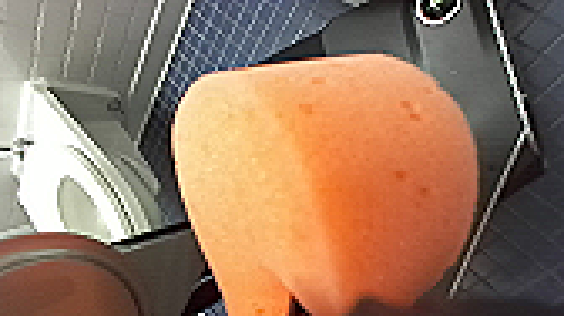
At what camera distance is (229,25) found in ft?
3.016

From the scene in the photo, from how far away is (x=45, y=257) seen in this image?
0.485 ft

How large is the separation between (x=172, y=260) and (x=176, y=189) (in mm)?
1013

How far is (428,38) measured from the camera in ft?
1.329

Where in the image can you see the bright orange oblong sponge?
[327, 176]

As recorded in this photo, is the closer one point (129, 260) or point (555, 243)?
point (129, 260)

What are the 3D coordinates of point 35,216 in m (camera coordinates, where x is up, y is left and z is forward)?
(-0.181, 0.768, 0.936)

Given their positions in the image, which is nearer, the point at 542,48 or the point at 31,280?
the point at 31,280

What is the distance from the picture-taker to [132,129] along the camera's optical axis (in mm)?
1216

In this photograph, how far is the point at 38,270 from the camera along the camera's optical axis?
0.142 metres

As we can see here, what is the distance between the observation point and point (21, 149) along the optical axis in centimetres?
89.2

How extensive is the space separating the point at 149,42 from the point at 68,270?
1054 millimetres

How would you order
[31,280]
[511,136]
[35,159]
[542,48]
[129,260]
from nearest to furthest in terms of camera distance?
[31,280] → [129,260] → [511,136] → [542,48] → [35,159]

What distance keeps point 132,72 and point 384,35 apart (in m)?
0.936

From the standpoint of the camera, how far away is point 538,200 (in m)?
0.560

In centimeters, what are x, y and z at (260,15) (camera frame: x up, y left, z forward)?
(42.5, 4.0, 85.6)

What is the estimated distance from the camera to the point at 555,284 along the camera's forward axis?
0.568 metres

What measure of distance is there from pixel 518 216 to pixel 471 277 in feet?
0.535
